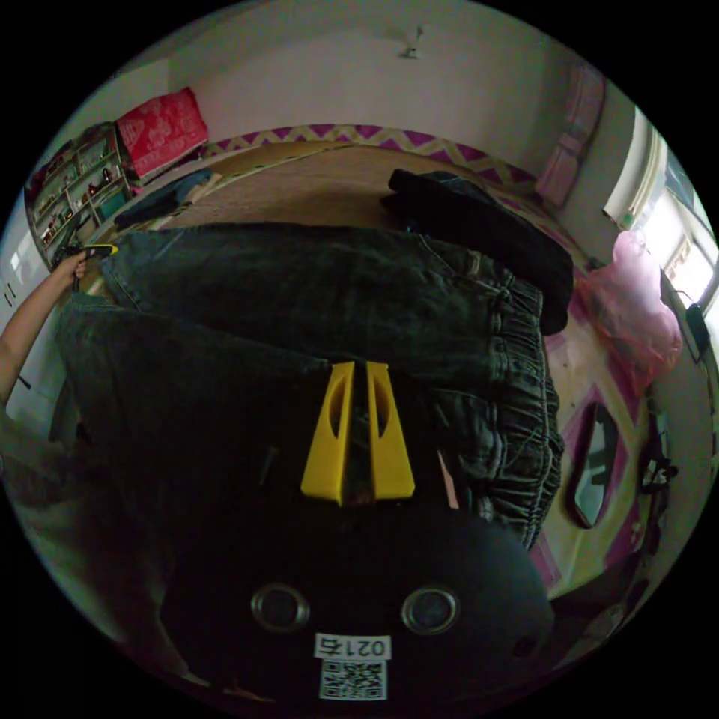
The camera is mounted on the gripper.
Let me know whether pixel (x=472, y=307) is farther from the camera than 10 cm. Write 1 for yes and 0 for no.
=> 1
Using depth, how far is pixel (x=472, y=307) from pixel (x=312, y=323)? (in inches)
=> 10.0 in
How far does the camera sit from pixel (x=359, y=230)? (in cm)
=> 39.8 cm
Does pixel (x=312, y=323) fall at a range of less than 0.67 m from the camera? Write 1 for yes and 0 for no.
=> 1
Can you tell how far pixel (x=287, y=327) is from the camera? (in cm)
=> 30.1 cm
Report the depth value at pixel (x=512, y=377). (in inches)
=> 9.3 in
